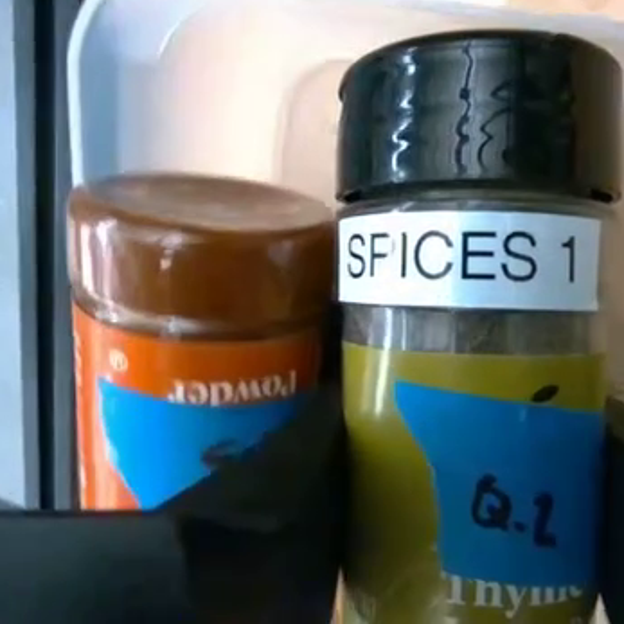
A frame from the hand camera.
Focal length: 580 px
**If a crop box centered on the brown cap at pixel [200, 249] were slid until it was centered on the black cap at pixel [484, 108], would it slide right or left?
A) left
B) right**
B

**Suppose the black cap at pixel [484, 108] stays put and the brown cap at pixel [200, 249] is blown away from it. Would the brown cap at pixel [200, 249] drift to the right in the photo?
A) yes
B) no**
B

